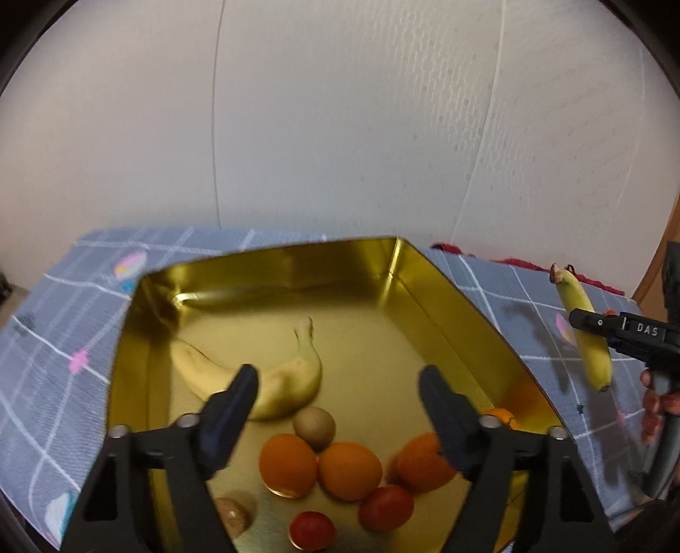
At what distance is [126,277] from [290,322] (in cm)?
23.5

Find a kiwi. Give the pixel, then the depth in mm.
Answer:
(314,426), 146 mm

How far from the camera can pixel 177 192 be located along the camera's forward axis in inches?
14.16

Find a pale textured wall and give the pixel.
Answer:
(340, 128)

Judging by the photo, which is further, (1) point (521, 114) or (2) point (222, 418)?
(1) point (521, 114)

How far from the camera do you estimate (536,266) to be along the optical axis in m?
0.392

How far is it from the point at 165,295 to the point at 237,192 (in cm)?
22.2

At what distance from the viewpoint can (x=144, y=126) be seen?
0.893 feet

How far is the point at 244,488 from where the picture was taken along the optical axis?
0.123m

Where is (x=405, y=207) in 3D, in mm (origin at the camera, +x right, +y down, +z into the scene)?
(104, -136, 369)

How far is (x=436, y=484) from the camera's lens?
11.6 cm

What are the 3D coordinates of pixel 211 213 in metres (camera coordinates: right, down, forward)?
(-0.214, -0.141, 0.388)

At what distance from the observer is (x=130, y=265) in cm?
27.2

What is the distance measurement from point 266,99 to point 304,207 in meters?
0.179

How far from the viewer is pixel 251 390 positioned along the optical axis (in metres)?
0.093

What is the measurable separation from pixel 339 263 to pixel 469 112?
288 millimetres

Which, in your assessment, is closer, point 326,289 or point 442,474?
point 442,474

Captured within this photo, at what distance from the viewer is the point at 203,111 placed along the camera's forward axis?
27.4 centimetres

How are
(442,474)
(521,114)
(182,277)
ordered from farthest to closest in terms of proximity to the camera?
(521,114)
(182,277)
(442,474)
